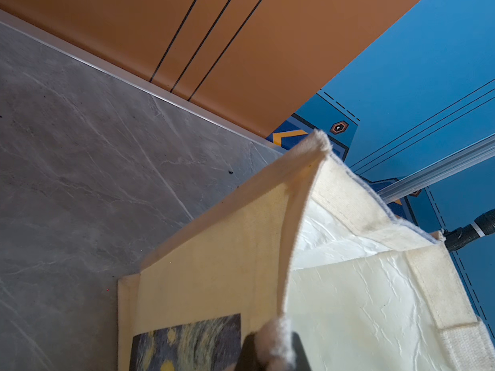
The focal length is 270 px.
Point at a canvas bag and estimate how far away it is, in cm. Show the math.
Position in the image: (357, 314)
Endpoints: (118, 285), (463, 286)
Size in pixels = sqrt((463 - 118)^2 + (286 - 285)^2) = 345 px
True size: about 34.2 cm
Distance from the camera = focal length * true size / size in pixels = 270 * 34.2 / 345 = 26.8 cm
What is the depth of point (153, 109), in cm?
42.7
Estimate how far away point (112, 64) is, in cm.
40.9
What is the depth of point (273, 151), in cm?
61.0
